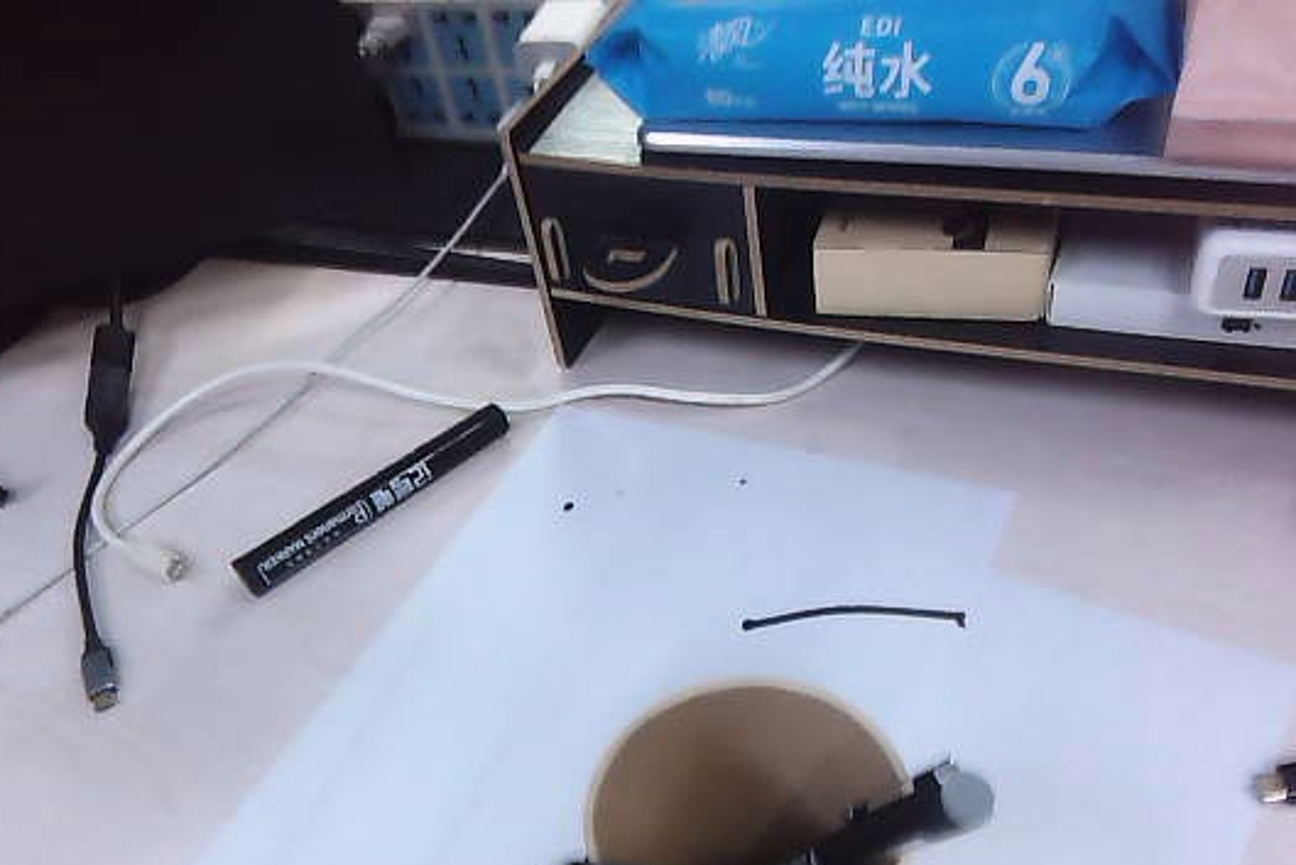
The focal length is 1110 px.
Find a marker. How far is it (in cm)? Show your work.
Pixel: (371, 501)
Endpoints: (243, 580), (506, 418)
Size in the image = √((506 - 243)² + (580 - 418)²) = 309 px
Real size ≈ 13.8 cm
Distance from the camera = focal length × real size / size in the image = 1110 × 13.8 / 309 = 49.6 cm
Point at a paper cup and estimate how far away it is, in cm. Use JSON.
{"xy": [733, 773], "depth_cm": 29.9}
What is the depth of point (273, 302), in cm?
64.2
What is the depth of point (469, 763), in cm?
39.6
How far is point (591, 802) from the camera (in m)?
0.264
